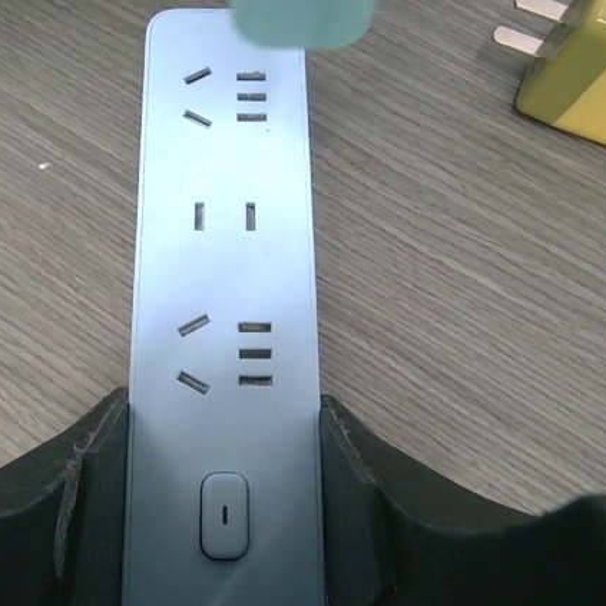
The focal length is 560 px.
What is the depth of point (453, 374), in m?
0.16
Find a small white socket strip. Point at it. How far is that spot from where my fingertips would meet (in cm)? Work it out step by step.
Where the fingertips would meet: pixel (228, 411), depth ~ 14.9 cm
Small white socket strip: pixel (225, 586), depth ~ 11.7 cm
Forward = object depth - fingertip depth = 11.7 - 14.9 = -3.2 cm
Right of the fingertips ~ 0.0 cm
Down from the fingertips ~ 3.3 cm
Total distance = sqrt(forward**2 + right**2 + down**2) = sqrt((-3.2)**2 + 0.0**2 + 3.3**2) = 4.6 cm
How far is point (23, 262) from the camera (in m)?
0.16
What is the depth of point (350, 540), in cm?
9.6
